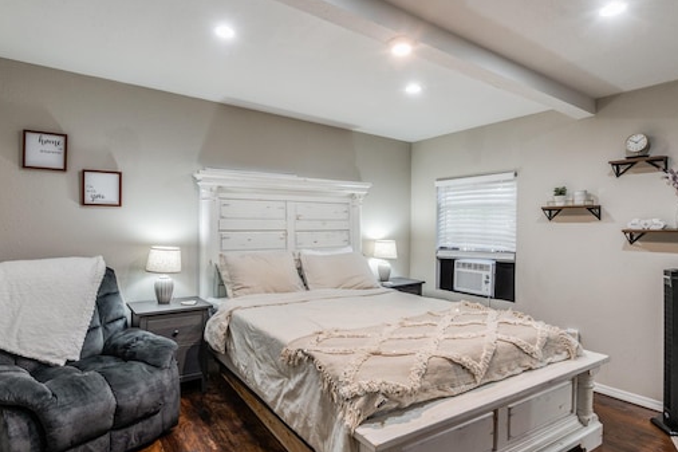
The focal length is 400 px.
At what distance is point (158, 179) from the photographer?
3.30m

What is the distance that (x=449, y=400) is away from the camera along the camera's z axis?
1834mm

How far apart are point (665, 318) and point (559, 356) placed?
3.34ft

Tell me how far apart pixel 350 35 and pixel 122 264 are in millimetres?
2409

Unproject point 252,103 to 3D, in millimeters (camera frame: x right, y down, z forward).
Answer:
(-798, -1101, 3647)

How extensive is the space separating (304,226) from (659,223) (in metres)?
2.87

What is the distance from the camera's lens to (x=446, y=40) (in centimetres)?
230

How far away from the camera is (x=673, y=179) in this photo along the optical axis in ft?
9.94

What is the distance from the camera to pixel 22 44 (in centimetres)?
245

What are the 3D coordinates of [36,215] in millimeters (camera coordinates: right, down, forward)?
(-2204, -77, 2756)

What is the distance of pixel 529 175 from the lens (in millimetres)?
3972

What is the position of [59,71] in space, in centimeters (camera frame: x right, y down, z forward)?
(-206, -113, 286)

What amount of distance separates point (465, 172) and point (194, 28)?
3185 millimetres

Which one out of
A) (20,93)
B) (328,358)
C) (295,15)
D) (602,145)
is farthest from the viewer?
(602,145)

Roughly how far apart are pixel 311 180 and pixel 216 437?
8.36ft

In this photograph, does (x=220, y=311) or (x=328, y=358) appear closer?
(x=328, y=358)

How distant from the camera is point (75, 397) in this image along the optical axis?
185 cm

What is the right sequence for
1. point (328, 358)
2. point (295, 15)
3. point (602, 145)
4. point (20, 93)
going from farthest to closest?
1. point (602, 145)
2. point (20, 93)
3. point (295, 15)
4. point (328, 358)

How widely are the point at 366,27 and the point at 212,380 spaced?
111 inches

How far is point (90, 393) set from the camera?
75.0 inches

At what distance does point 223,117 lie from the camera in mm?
3647

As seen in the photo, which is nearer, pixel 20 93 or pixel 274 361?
pixel 274 361

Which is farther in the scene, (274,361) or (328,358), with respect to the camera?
(274,361)
